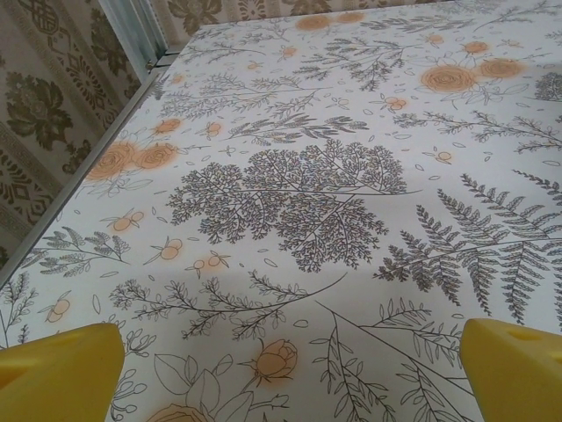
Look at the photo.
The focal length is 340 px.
Q: From this vantage point, how far off is point column 166, row 268? Round it.
A: 20 cm
Q: Say how much deeper point column 449, row 207 sits than point column 91, row 354. Round it.
A: 11 cm
Q: How far back from the lens is point column 543, row 13? Round it.
A: 31 cm
Q: How far does point column 171, row 110 lie from the point of view of this shot? Round it.
A: 31 cm
